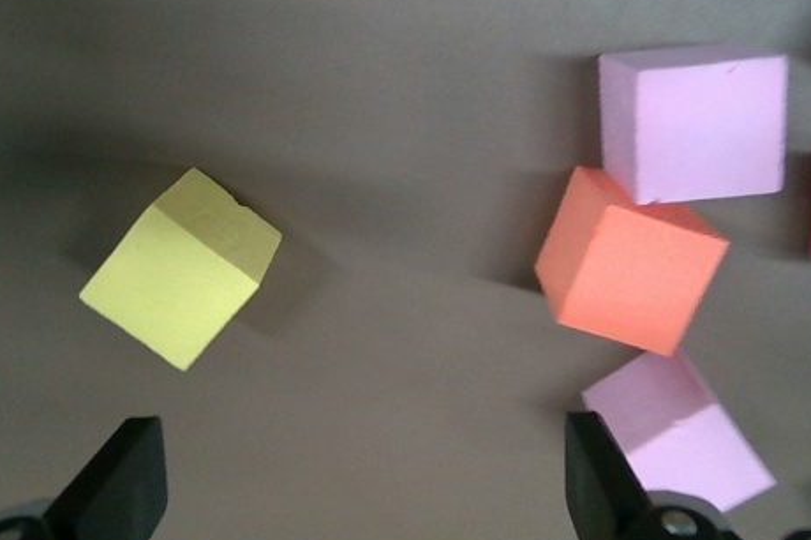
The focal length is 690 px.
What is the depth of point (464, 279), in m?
0.371
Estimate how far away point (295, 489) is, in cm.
40.9
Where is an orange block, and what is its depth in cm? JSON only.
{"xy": [630, 260], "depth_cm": 30.5}
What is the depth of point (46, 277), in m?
0.369
